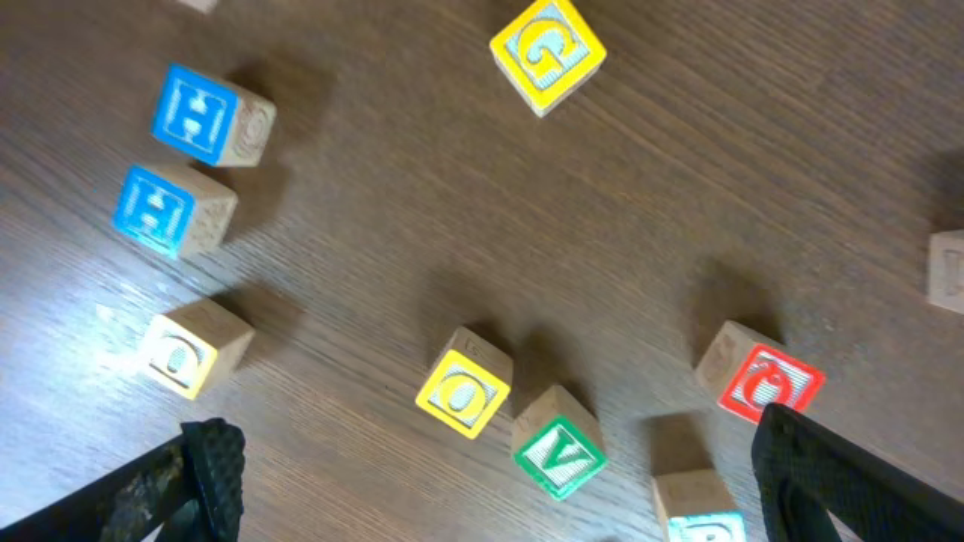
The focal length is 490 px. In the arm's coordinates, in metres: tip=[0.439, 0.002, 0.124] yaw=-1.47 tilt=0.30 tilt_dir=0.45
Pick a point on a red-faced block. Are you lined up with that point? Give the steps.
Red-faced block: at (747, 374)
Spot straight below the gripper: (510, 295)
Offset right in the image ≈ 0.093 m
Offset up in the image ≈ -0.021 m
Image right, in the arm's axes = (cos(yaw), sin(yaw)) = (cos(-1.47), sin(-1.47)) = (0.101, -0.995)
Image up, in the arm's axes = (-sin(yaw), cos(yaw)) = (0.995, 0.101)
Move = offset right × image right + offset up × image up = 0.093 × (0.101, -0.995) + (-0.021) × (0.995, 0.101) = (-0.012, -0.095) m
New position = tip + move = (0.439, 0.002) + (-0.012, -0.095) = (0.427, -0.093) m
Length of the move = √((-0.012)² + (-0.095)²) = 0.096 m
Lined up (within 0.02 m)? 0.096 ≥ 0.02, so no
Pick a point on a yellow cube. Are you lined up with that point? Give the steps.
Yellow cube: at (463, 393)
Spot straight below the gripper: (510, 295)
Offset right in the image ≈ -0.018 m
Offset up in the image ≈ -0.035 m
Image right, in the arm's axes = (cos(yaw), sin(yaw)) = (cos(-1.47), sin(-1.47)) = (0.101, -0.995)
Image up, in the arm's axes = (-sin(yaw), cos(yaw)) = (0.995, 0.101)
Move = offset right × image right + offset up × image up = -0.018 × (0.101, -0.995) + (-0.035) × (0.995, 0.101) = (-0.037, 0.014) m
New position = tip + move = (0.439, 0.002) + (-0.037, 0.014) = (0.402, 0.016) m
Length of the move = √((-0.037)² + 0.014²) = 0.040 m
Lined up (within 0.02 m)? 0.040 ≥ 0.02, so no
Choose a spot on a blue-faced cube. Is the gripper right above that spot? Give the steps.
Blue-faced cube: at (175, 205)
Spot straight below the gripper: (510, 295)
Offset right in the image ≈ -0.137 m
Offset up in the image ≈ 0.040 m
Image right, in the arm's axes = (cos(yaw), sin(yaw)) = (cos(-1.47), sin(-1.47)) = (0.101, -0.995)
Image up, in the arm's axes = (-sin(yaw), cos(yaw)) = (0.995, 0.101)
Move = offset right × image right + offset up × image up = -0.137 × (0.101, -0.995) + 0.040 × (0.995, 0.101) = (0.026, 0.140) m
New position = tip + move = (0.439, 0.002) + (0.026, 0.140) = (0.465, 0.142) m
Length of the move = √(0.026² + 0.140²) = 0.142 m
Lined up (within 0.02 m)? 0.142 ≥ 0.02, so no
